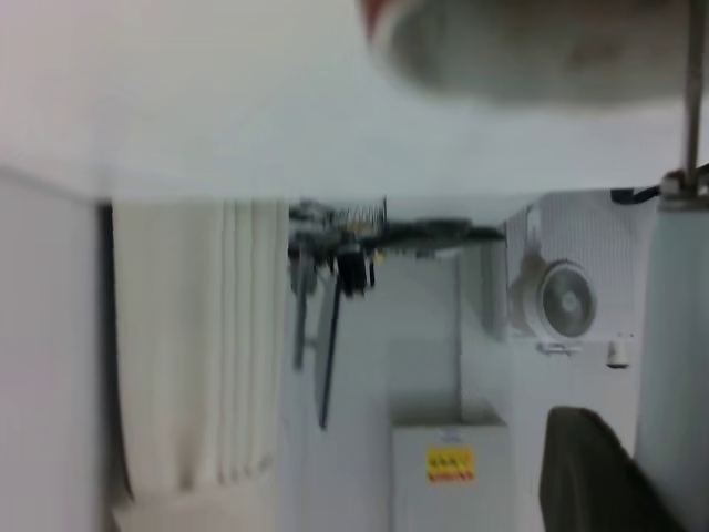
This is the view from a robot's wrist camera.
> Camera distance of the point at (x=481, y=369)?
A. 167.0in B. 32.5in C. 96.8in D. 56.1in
C
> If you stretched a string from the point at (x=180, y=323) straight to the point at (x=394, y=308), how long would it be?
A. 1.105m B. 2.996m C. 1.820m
C
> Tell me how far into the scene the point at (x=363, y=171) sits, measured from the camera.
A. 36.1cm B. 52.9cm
B
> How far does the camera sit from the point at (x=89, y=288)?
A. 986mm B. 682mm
B
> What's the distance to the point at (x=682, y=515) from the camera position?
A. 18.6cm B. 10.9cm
B
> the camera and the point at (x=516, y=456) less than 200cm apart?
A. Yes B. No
B
